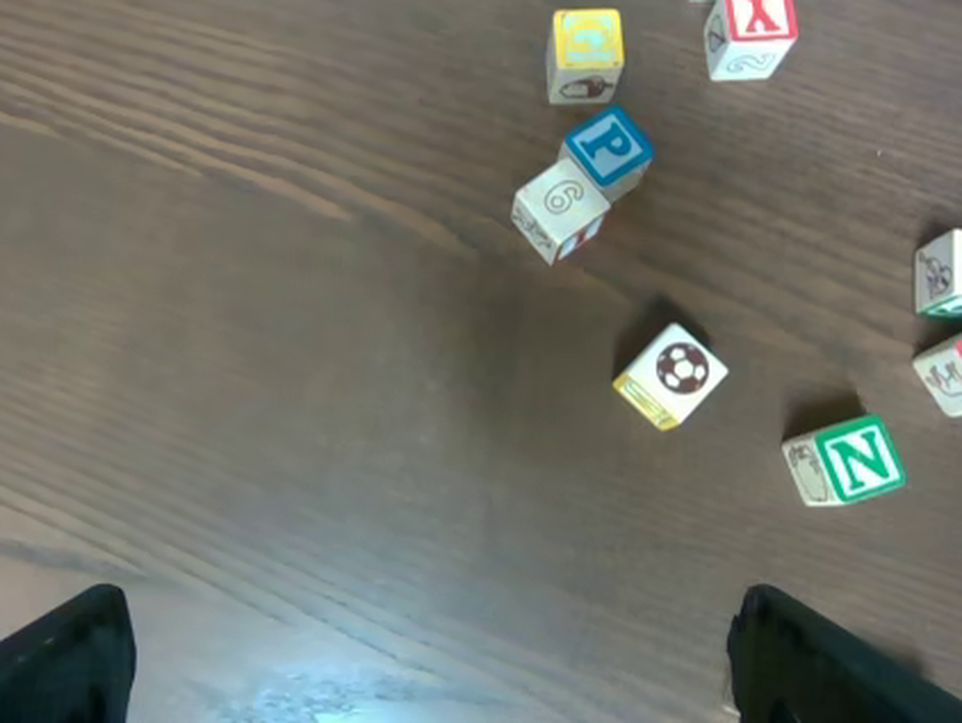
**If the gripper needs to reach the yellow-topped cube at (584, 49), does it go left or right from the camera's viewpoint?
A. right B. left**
A

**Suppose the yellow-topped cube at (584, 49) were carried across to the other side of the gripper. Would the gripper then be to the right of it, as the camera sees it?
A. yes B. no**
A

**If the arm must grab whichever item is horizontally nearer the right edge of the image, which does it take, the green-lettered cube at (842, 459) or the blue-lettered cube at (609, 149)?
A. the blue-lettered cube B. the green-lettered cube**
B

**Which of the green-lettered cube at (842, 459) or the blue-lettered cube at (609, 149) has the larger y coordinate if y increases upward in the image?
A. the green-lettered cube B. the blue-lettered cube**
B

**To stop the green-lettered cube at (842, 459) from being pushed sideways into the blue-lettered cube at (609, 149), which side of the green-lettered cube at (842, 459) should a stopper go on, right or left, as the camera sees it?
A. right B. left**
B

